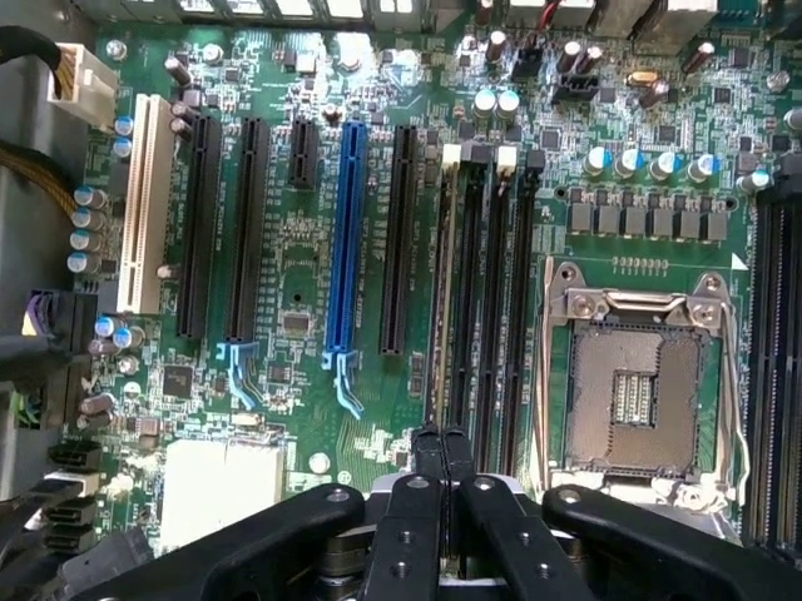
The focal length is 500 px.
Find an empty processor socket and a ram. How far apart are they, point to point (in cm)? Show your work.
Empty processor socket: at (632, 388), depth ≈ 19.0 cm
Ram: at (440, 288), depth ≈ 19.5 cm
Difference in the image plane ≈ 8.4 cm
Depth difference = 19.5 − 19.0 = 0.5 cm
Total distance = √(difference in the image plane² + depth difference²) = √(8.4² + 0.5²) = 8.4 cm
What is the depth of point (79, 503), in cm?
19.5
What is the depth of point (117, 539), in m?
0.155
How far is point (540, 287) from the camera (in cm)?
19.4
